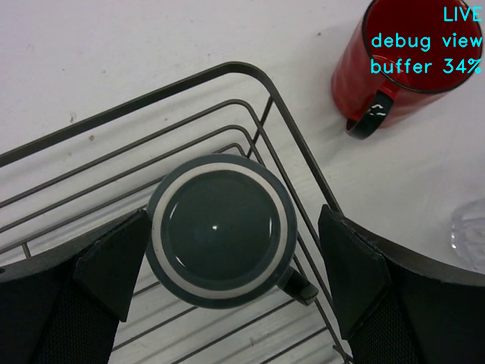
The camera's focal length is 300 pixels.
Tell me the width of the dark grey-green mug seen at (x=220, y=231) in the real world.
About 77 mm

